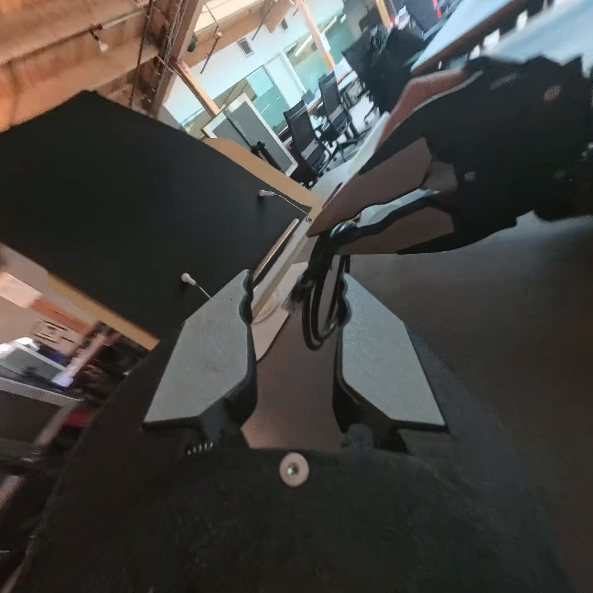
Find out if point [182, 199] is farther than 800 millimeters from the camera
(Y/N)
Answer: N.
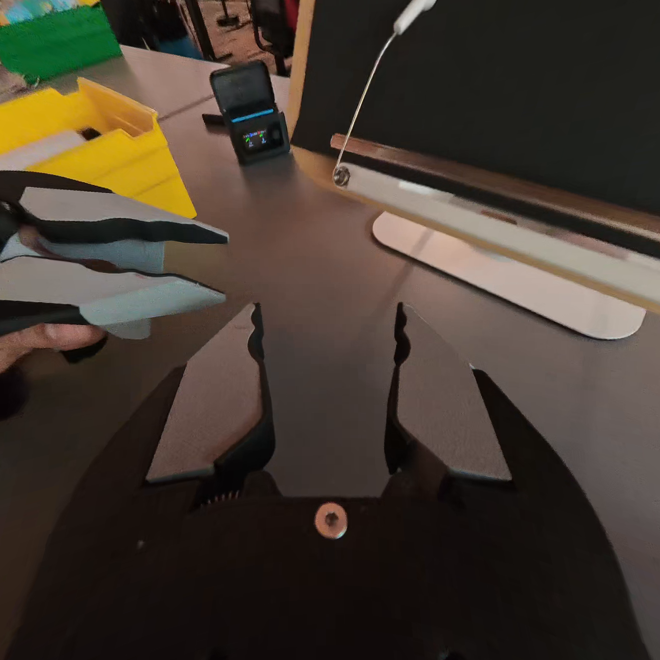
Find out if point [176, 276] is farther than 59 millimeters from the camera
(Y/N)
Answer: Y.
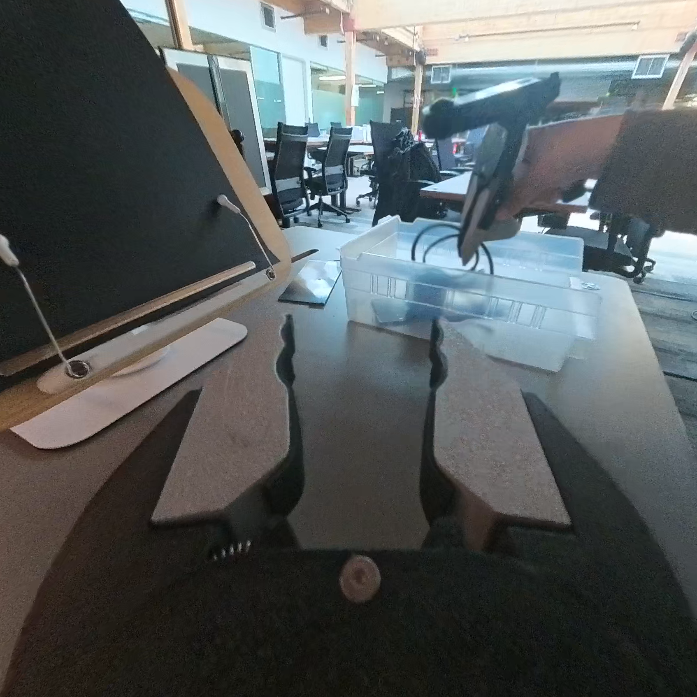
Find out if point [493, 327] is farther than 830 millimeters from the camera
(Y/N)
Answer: N.
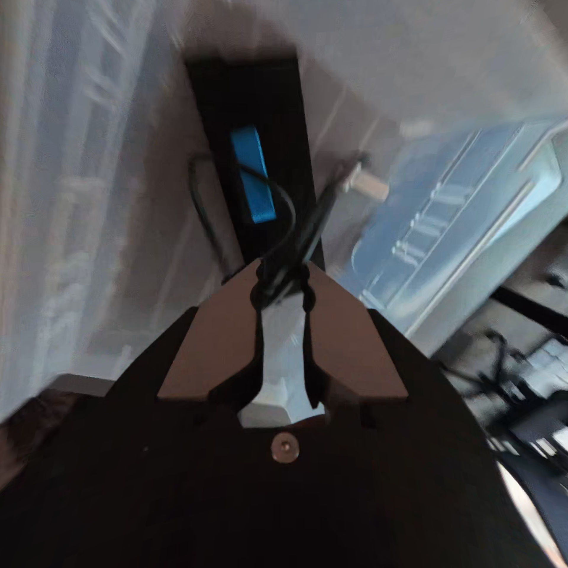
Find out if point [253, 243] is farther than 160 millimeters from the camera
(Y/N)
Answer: Y.
